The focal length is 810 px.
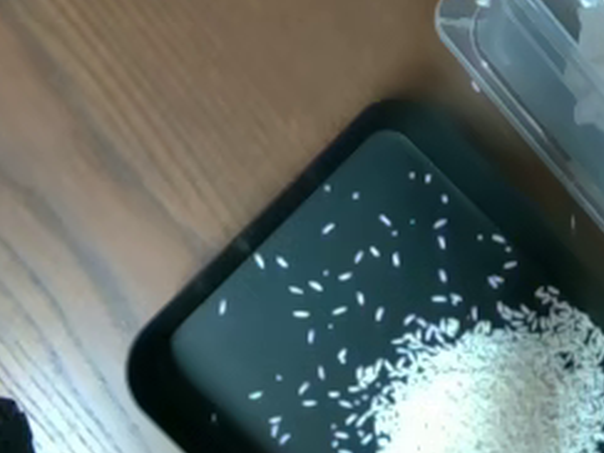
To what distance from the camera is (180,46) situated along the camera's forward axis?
1.334 ft

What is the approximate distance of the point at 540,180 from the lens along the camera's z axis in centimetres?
41.4

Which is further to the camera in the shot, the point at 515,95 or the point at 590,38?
the point at 515,95

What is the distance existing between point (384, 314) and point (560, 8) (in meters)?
0.186

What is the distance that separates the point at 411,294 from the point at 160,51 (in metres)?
0.175

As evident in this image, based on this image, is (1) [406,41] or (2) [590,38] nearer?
(2) [590,38]

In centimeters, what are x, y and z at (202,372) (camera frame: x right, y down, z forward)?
(-4.6, 6.8, 39.9)

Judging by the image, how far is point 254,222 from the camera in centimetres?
40.4

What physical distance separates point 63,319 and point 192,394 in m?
0.070

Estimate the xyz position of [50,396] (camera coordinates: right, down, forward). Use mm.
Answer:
(-115, 78, 396)

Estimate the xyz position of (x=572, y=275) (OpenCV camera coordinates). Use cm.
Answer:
(14.1, 2.5, 41.2)

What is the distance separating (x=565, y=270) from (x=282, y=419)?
161 mm

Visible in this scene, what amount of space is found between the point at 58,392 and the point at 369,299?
0.497ft

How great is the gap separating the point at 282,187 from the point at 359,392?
10.7cm

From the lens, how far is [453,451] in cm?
40.3

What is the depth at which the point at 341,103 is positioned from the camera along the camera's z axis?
41.0 cm

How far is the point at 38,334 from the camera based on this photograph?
0.397 metres

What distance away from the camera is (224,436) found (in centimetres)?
39.8

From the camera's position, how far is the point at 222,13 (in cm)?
40.8

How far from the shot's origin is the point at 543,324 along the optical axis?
40.9 cm
